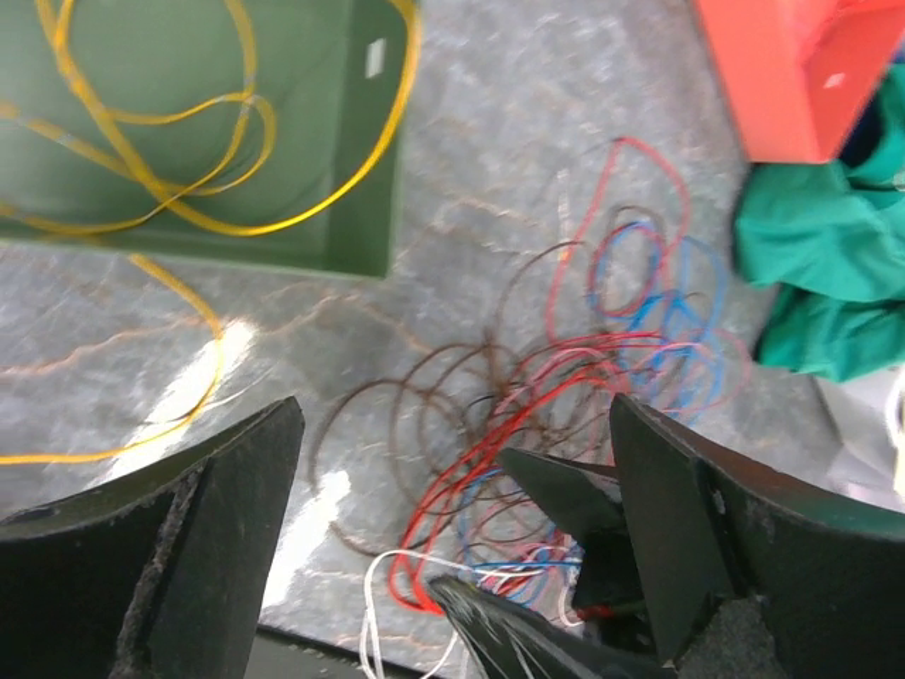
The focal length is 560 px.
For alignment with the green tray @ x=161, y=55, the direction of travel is left.
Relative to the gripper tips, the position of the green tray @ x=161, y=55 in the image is higher.
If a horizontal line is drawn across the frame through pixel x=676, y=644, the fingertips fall above it.
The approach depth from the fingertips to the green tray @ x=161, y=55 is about 14.7 cm.
